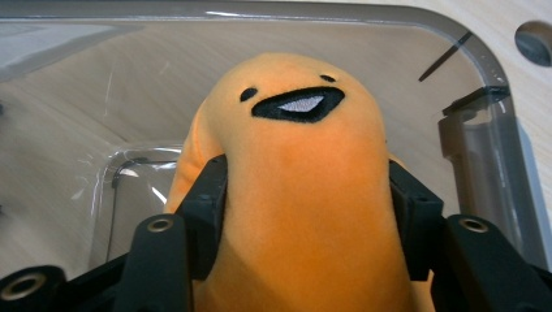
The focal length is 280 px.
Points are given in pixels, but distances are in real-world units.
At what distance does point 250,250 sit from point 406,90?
0.741ft

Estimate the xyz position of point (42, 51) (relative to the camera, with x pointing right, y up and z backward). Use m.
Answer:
(-0.204, 0.091, -0.246)

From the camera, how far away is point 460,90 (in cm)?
24.7

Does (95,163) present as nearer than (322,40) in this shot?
Yes

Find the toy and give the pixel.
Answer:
[300,150]

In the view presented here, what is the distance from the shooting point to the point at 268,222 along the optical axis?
0.075m

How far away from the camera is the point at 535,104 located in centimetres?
24.6

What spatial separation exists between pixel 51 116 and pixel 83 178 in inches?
2.47

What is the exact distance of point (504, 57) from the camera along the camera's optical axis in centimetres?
25.7

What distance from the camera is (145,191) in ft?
0.716

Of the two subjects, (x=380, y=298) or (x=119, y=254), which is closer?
(x=380, y=298)

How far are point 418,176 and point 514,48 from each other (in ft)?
0.526

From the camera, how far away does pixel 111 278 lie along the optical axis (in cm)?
6.3

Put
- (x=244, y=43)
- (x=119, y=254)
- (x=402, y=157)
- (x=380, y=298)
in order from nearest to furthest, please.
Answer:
(x=380, y=298) → (x=119, y=254) → (x=402, y=157) → (x=244, y=43)

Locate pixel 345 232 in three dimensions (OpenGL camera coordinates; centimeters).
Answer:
(1.8, -2.0, -7.3)

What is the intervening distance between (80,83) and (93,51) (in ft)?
0.105

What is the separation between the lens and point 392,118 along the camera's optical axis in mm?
238

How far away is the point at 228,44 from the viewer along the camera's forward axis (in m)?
0.251
